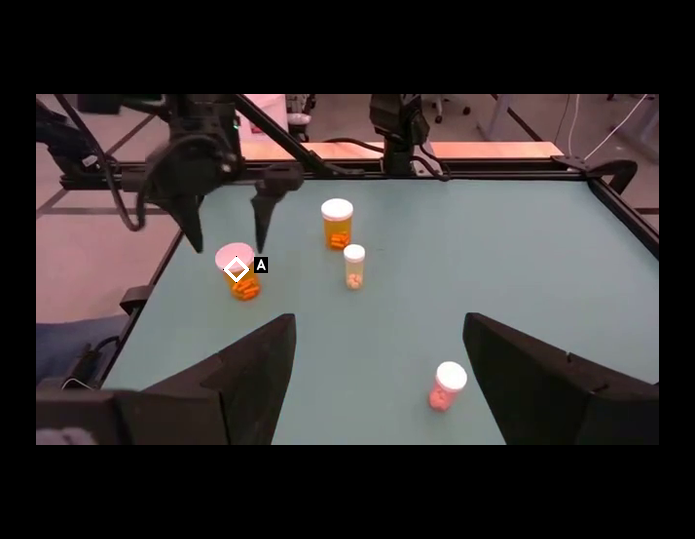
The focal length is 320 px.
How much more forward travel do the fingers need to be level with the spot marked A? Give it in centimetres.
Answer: 25.2 centimetres in the pointing direction.
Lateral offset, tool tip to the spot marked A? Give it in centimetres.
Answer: I'd say 14.5 centimetres to the left.
